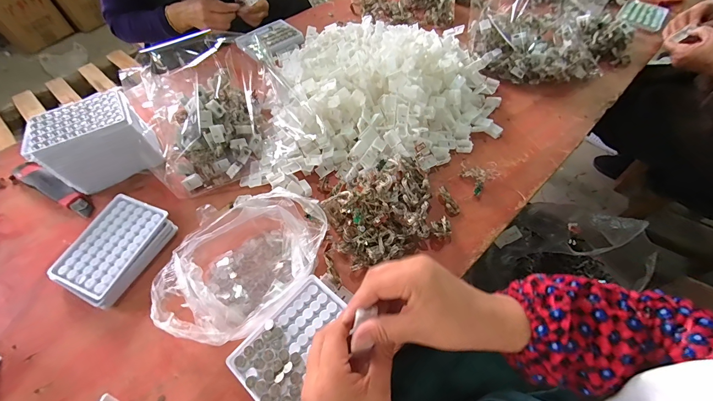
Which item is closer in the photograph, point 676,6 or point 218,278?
point 218,278

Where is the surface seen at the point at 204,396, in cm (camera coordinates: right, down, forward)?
(-16.8, 21.7, 34.9)

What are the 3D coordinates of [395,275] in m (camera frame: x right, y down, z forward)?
(0.033, 0.062, 0.261)

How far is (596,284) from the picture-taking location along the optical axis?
28.6 cm

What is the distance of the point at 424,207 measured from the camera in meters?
0.428

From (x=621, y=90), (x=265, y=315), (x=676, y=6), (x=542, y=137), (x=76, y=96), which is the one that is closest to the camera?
(x=265, y=315)

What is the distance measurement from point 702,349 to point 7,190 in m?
0.900

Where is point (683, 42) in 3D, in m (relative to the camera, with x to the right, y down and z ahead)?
(0.678, -0.327, 0.654)

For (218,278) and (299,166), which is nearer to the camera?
(218,278)

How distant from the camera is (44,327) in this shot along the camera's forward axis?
0.398 meters

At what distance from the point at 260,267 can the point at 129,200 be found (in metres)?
0.225

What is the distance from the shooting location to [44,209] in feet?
1.629

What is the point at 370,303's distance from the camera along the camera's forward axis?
0.881 feet

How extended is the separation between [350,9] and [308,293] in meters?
0.750

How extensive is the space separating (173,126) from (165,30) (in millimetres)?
439

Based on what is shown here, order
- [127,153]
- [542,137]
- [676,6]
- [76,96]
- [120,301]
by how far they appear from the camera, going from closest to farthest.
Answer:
[120,301] < [127,153] < [542,137] < [676,6] < [76,96]

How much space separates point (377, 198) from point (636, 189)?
3.498ft

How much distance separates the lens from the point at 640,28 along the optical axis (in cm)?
72.6

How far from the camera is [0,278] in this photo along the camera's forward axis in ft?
1.456

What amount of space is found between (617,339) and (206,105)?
57.3 centimetres

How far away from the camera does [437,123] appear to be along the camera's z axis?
0.561 metres

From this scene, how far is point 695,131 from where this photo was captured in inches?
25.44

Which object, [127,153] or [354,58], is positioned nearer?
[127,153]
